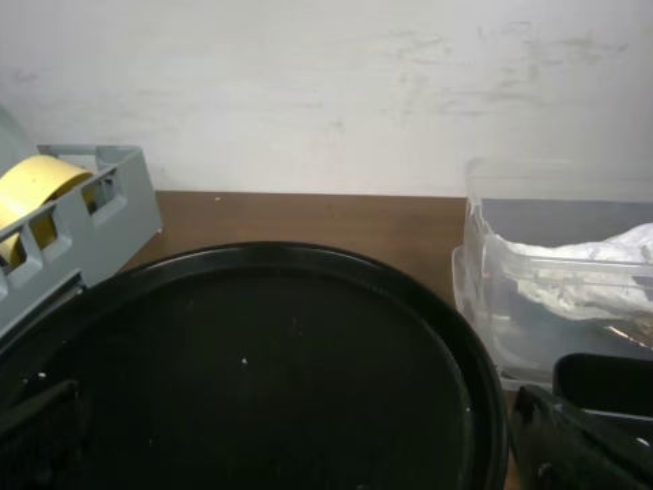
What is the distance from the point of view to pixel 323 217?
575 mm

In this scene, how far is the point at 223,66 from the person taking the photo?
0.57m

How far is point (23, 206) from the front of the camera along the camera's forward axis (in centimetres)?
36.8

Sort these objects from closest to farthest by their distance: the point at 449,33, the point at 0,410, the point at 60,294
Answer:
the point at 0,410
the point at 60,294
the point at 449,33

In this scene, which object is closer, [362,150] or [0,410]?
[0,410]

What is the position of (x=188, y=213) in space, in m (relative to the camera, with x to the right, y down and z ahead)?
(-0.191, -0.044, 0.597)

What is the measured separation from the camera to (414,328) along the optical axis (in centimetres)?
37.2

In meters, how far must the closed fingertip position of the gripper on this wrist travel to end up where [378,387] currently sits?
0.24

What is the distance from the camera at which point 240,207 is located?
60.6 cm

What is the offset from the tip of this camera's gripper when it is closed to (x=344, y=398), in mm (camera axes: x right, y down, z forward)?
(19, 72, 215)

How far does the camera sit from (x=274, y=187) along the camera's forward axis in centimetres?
64.4

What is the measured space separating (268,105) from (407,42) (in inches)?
7.50

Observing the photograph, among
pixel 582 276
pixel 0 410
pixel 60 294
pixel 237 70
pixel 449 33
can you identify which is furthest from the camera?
pixel 237 70

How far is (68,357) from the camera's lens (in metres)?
0.35

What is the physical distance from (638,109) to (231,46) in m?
0.50

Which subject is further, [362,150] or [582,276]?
[362,150]

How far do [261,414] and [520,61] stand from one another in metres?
0.49

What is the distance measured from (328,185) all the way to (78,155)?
33.9 cm

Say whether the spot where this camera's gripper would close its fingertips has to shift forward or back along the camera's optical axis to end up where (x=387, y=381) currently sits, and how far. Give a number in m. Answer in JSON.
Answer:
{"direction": "forward", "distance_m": 0.227}

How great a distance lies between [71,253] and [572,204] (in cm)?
47.7

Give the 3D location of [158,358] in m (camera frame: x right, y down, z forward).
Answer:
(-0.135, 0.091, 0.346)

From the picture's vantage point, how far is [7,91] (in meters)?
0.62

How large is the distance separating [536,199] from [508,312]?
187 millimetres

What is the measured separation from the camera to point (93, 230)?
0.43 meters

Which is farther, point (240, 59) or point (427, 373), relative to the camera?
point (240, 59)

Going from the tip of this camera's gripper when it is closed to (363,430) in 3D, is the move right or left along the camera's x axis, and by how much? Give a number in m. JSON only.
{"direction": "right", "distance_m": 0.030}

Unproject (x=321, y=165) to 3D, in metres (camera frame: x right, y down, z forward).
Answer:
(-0.008, -0.111, 0.619)
